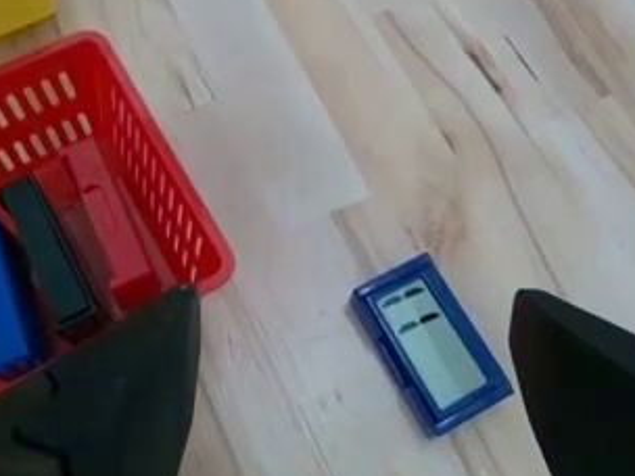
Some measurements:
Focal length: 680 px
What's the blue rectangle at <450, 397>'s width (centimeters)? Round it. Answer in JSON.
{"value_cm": 4}
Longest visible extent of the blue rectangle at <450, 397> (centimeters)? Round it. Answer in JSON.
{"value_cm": 6}
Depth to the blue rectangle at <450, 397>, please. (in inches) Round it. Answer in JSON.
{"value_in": 10}
